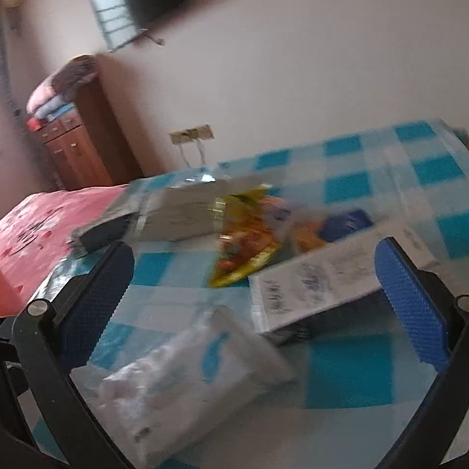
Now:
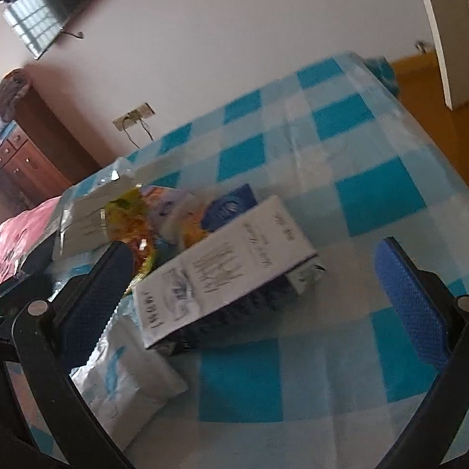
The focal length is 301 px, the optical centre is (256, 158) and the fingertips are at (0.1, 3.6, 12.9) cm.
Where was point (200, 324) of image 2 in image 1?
[326, 314]
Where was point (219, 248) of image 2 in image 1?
[353, 250]
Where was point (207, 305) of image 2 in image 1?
[342, 295]
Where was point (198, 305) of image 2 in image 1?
[333, 295]
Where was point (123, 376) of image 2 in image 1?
[229, 359]
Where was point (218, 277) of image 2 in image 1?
[353, 273]
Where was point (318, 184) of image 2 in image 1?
[422, 217]
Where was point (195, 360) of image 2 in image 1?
[304, 350]
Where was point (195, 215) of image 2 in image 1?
[307, 226]
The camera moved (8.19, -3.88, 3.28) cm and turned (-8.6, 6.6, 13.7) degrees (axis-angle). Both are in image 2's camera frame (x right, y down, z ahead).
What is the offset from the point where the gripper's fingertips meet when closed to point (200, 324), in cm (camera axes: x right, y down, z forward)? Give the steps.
Match in image 1: (326, 314)
Lens distortion: too large to triangulate
Depth by eye ≈ 16.9 cm
Right of the camera ≈ -3.6 cm
Down from the camera ≈ 10.6 cm
From the fingertips = (right, down, depth) − fingertips = (-3.6, 10.6, 16.9) − (0.1, 3.6, 12.9) = (-3.7, 7.0, 4.0) cm
Between the fingers? no
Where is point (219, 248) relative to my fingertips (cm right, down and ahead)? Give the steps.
Match in image 1: (353, 250)
Lens distortion: too large to triangulate
Depth by eye ≈ 19.2 cm
Right of the camera ≈ -2.5 cm
Down from the camera ≈ 6.0 cm
From the fingertips = (right, down, depth) − fingertips = (-2.5, 6.0, 19.2) − (0.1, 3.6, 12.9) = (-2.6, 2.4, 6.3) cm
Between the fingers? no
